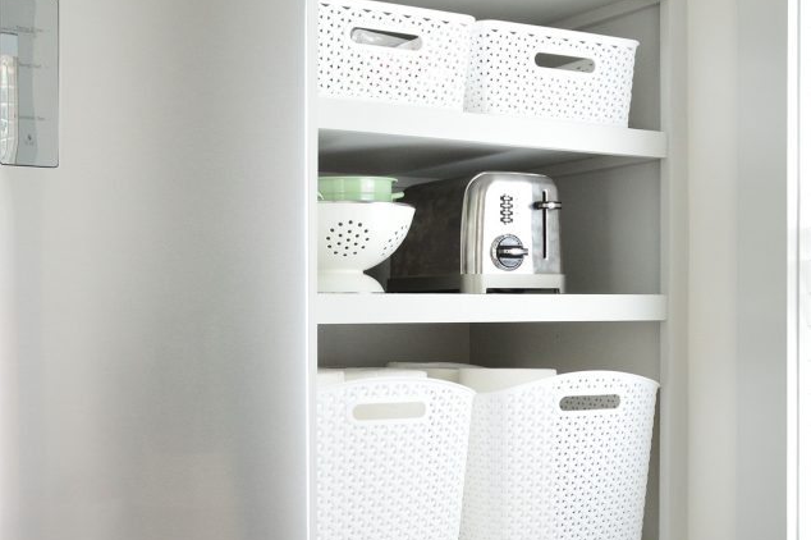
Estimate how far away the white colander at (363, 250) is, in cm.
147.2
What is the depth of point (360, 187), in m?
1.470
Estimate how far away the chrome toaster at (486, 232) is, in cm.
160.6
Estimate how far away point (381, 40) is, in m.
1.474
